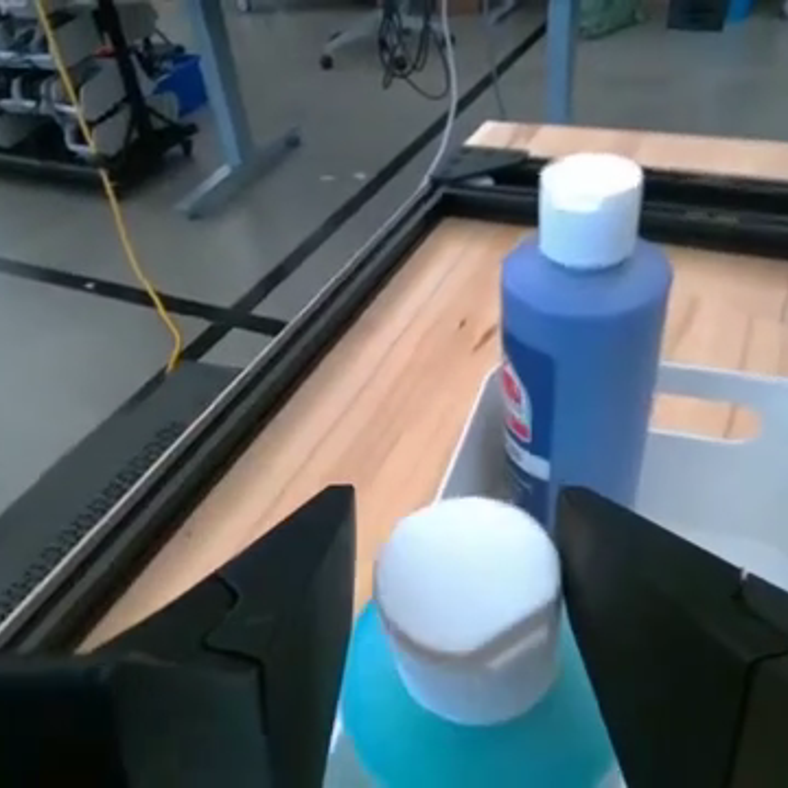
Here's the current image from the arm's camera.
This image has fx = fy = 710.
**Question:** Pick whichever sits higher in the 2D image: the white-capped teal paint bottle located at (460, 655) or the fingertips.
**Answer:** The fingertips

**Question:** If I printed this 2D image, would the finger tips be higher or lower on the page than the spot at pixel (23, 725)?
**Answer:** Higher

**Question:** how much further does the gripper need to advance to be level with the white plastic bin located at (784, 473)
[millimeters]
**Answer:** 139 millimeters

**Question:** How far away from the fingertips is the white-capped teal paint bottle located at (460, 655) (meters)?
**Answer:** 0.025 meters

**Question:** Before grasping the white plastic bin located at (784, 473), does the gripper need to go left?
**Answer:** No

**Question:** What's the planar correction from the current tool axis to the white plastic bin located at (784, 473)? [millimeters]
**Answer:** 133 millimeters right, 59 millimeters down

